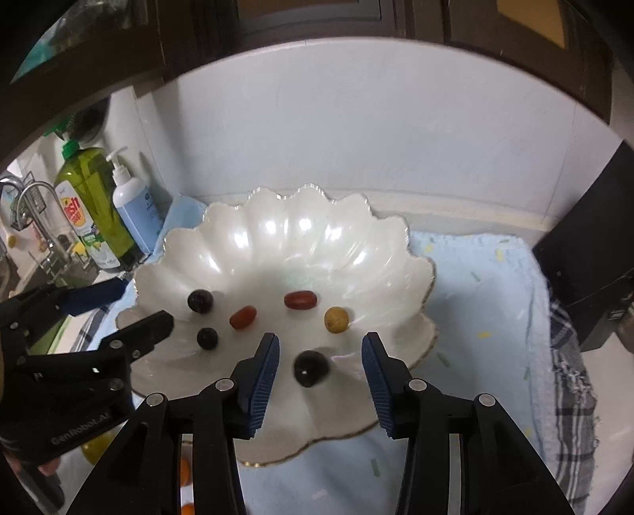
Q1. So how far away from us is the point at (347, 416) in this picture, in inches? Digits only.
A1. 4.9

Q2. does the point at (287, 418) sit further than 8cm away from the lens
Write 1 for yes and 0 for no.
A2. 1

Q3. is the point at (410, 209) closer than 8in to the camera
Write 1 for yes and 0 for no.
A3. 0

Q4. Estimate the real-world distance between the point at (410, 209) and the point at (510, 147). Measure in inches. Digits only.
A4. 6.3

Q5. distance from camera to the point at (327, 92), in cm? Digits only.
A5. 20.5

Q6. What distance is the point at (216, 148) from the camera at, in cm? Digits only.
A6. 26.8

